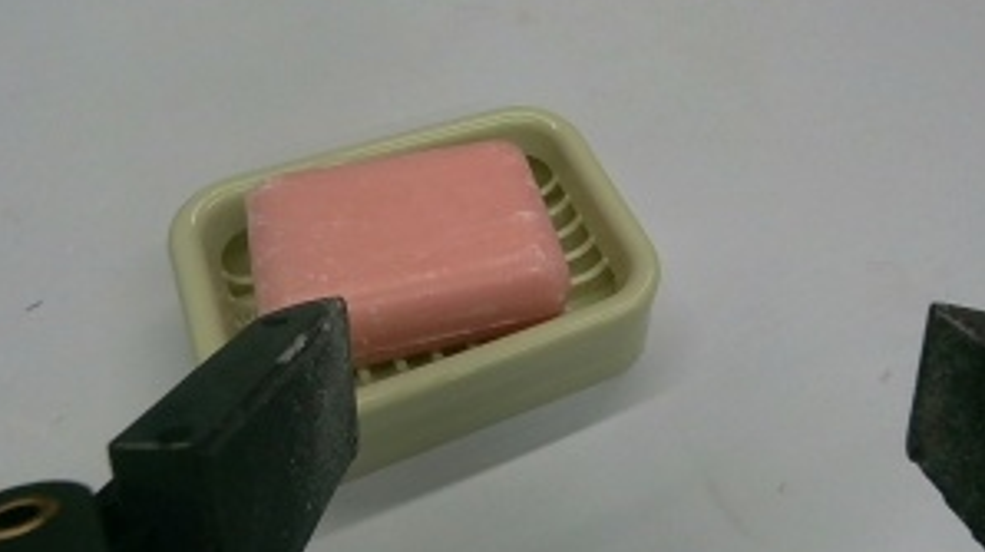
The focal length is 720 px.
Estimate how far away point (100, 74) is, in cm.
26.4
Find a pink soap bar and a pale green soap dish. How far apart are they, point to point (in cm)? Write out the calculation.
Pink soap bar: pixel (414, 233), depth ≈ 18.1 cm
Pale green soap dish: pixel (431, 394), depth ≈ 17.7 cm
Difference in the image plane ≈ 4.1 cm
Depth difference = 18.1 - 17.7 = 0.4 cm
Distance = √(difference in the image plane² + depth difference²) = √(4.1² + 0.4²) = 4.1 cm
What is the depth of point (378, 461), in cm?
18.9
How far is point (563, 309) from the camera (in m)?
0.190
